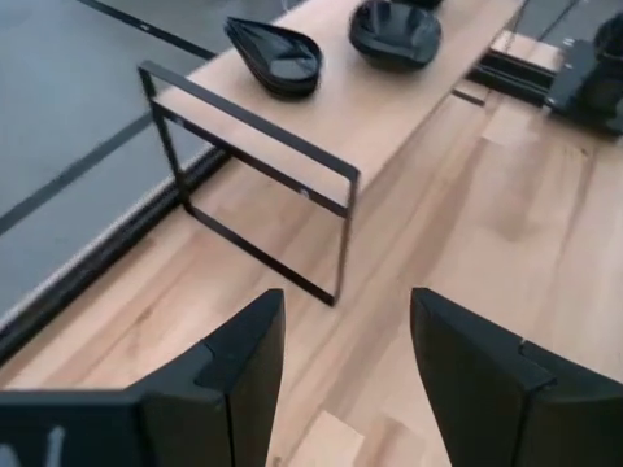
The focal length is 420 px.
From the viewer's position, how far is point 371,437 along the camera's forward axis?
34.4 centimetres

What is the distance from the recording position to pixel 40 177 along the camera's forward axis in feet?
5.104

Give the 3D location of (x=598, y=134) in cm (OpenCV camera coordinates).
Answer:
(40.6, -14.0, 58.8)

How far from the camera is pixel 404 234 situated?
46.9 centimetres

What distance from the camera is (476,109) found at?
608mm

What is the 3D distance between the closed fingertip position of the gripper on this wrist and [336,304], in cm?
30.8

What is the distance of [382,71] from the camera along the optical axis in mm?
394

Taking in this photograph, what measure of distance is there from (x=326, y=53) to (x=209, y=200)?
204mm

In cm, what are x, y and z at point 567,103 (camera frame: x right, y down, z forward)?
(36.0, -18.3, 58.6)

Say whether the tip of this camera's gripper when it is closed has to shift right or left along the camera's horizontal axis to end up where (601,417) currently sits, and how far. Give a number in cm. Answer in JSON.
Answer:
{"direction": "right", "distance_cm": 2.1}

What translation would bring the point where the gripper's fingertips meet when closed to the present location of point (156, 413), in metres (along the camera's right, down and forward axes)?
(-0.025, -0.003, -0.070)

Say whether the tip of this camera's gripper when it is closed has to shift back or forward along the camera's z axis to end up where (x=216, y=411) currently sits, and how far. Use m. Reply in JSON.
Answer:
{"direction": "back", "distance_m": 0.054}

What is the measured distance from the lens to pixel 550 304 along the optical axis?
1.396ft

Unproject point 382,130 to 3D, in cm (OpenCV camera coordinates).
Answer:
(5.8, -8.5, 34.6)

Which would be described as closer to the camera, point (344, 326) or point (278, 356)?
point (278, 356)

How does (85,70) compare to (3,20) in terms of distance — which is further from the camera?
(3,20)

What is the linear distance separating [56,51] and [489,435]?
249.6cm

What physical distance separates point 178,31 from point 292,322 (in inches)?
87.02

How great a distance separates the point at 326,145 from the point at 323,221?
154 millimetres

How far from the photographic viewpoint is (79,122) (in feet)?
5.708

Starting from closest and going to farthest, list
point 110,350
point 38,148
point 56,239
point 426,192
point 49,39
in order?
point 110,350
point 426,192
point 56,239
point 38,148
point 49,39

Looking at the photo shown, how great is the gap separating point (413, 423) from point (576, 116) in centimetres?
48.9

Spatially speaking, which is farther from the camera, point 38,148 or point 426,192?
point 38,148

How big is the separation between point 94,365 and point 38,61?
2.143 m

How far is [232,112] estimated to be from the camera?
306 mm

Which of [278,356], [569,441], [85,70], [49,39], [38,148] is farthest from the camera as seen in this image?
[49,39]

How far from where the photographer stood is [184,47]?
2.099 m
